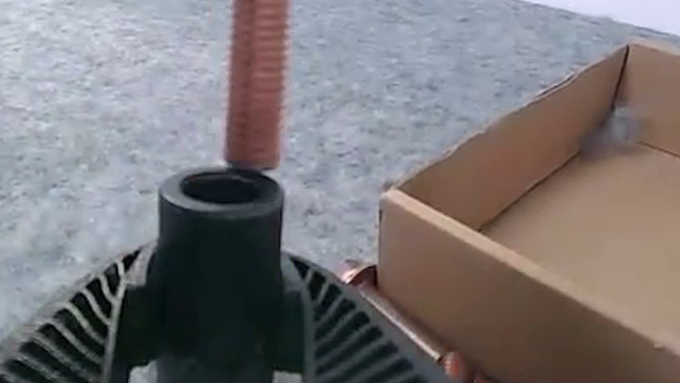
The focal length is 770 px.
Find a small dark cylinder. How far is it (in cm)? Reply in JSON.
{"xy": [216, 277], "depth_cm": 10.9}
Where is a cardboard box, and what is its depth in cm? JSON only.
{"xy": [668, 346], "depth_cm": 16.0}
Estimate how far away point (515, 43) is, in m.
0.40
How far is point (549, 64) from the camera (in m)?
0.38
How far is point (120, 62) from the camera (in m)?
0.39
